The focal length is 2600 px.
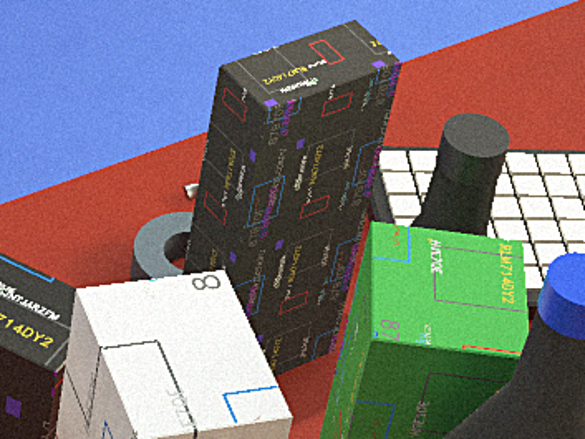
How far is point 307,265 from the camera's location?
1.294 m

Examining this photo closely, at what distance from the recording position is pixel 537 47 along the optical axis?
1.591 m

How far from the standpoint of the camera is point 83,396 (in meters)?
1.138

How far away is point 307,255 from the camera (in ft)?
4.226

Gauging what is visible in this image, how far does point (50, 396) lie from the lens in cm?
123.4

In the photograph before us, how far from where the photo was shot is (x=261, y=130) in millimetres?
1199

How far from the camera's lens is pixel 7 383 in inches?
48.93

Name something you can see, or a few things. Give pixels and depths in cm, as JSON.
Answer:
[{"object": "box", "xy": [4, 358], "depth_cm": 123.4}]

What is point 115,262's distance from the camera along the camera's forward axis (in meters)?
1.387
